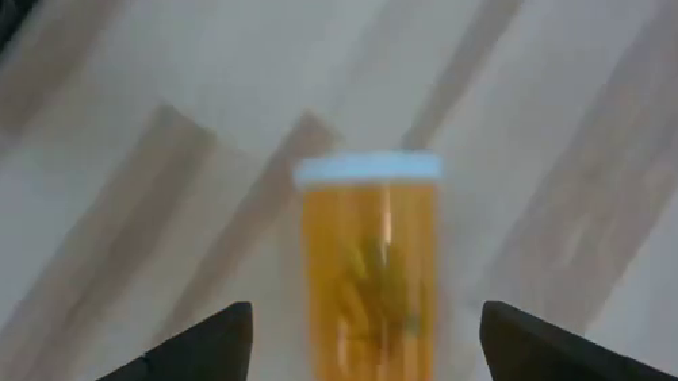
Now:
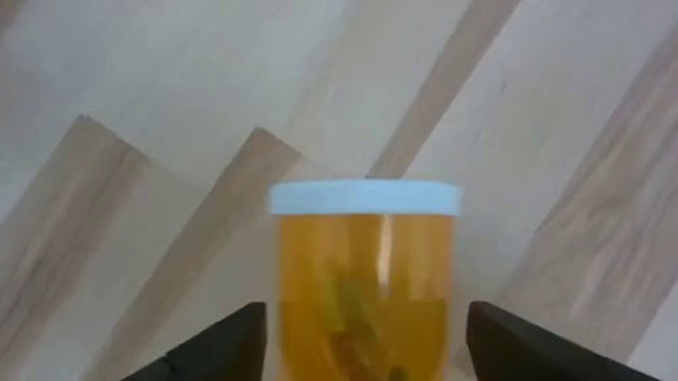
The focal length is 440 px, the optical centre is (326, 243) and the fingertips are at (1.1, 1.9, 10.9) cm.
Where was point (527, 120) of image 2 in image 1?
[521, 108]
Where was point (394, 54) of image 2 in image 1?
[414, 52]
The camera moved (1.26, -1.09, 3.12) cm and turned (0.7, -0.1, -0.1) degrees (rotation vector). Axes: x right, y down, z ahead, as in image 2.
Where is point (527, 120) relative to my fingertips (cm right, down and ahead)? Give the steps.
In image 1: (521, 108)
Lens distortion: small
Without the rotation = (521, 108) rotated by (-0.7, 0.1, 0.1) degrees = (521, 114)
Shift in x = 521 - 527 = -6 px, too small to triangulate
Depth ~ 13.4 cm
Right of the camera = (x - centre x) * depth / focal length = (527 - 326) * 13.4 / 440 = 6.1 cm
Down from the camera = (y - centre y) * depth / focal length = (120 - 243) * 13.4 / 440 = -3.7 cm
Offset = (right, down, depth) - fingertips = (6.1, -3.7, 13.4) - (1.1, 1.9, 10.9) = (5.0, -5.6, 2.5) cm
If I closed now, would that point be between the fingertips? no
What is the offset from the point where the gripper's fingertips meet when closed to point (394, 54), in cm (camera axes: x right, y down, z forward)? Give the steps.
In image 1: (414, 52)
Lens distortion: small
Without the rotation = (414, 52) rotated by (-0.7, 0.1, 0.1) degrees = (415, 58)
Shift in x = 415 - 394 = 21 px
Pixels from centre = 415 - 326 = 89 px
Depth = (focal length * move right - pixels from centre * move ahead) / shift = (440 * 1.26 - 89 * 3.12) / 21 = (554.4 - 277.68) / 21 = 276.72 / 21 = 13.2 cm
Right of the camera = (x - centre x) * depth / focal length = (394 - 326) * 13.2 / 440 = 2.0 cm
Down from the camera = (y - centre y) * depth / focal length = (54 - 243) * 13.2 / 440 = -5.7 cm
Offset = (right, down, depth) - fingertips = (2.0, -5.7, 13.2) - (1.1, 1.9, 10.9) = (0.9, -7.6, 2.3) cm
If I closed now, would that point be between the fingertips? no
